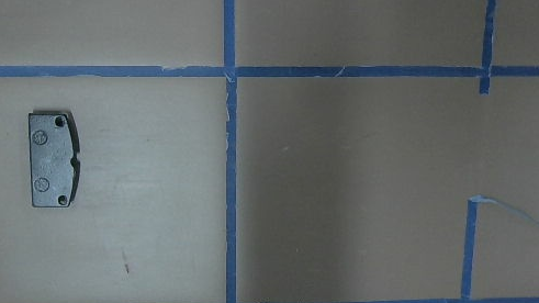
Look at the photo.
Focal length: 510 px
Would you mind estimating how wide the black plate located at (x=54, y=157) is? Report lengths in centimeters. Reply in plain English.
Answer: Side to side, the width of the black plate located at (x=54, y=157) is about 4.4 cm.
What distance separates the black plate located at (x=54, y=157) from the camera? Report lengths in centimeters. Reply in plain English.
Answer: The black plate located at (x=54, y=157) is at a depth of 47.4 cm.
Estimate the actual length of the black plate located at (x=54, y=157). Report lengths in centimeters. Reply in plain English.
Answer: The longest side of the black plate located at (x=54, y=157) is approximately 9.2 cm.
